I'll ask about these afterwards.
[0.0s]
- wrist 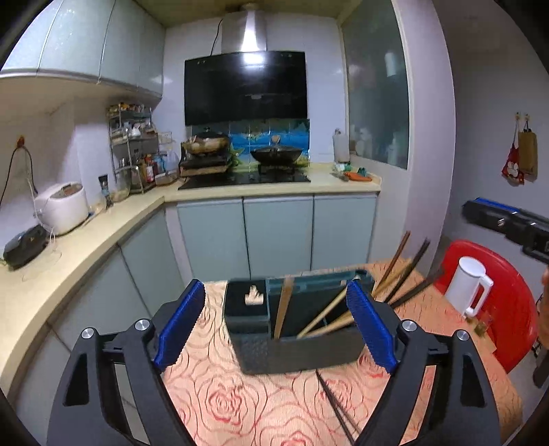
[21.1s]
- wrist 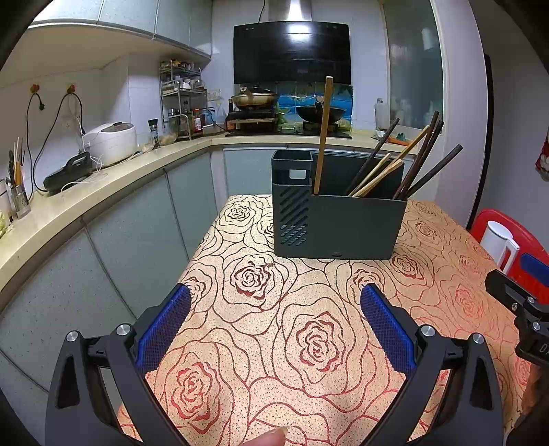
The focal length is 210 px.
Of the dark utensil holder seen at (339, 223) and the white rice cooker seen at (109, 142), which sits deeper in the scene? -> white rice cooker
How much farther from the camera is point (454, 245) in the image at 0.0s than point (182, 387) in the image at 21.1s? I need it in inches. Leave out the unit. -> 20.6
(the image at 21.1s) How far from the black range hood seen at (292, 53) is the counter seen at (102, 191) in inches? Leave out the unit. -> 56.7
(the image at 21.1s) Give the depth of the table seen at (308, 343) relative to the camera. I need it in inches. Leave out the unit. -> 8.3
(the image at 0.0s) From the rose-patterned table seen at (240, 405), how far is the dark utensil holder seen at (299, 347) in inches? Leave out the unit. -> 5.6
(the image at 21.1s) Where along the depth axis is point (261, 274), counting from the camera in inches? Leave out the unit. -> 12.4
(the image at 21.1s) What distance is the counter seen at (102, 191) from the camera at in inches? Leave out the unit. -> 17.1
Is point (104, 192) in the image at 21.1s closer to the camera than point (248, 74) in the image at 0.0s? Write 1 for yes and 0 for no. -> 1
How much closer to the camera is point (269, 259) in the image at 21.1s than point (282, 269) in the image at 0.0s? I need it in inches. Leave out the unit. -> 35.3
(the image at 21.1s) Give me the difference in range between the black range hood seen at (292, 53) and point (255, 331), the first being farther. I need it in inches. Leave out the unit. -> 34.6
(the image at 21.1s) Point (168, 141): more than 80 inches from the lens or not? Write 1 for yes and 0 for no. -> 0
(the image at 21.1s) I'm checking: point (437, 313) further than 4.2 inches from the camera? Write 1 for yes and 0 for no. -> 1
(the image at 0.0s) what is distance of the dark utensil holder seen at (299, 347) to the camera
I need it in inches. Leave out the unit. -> 10.1
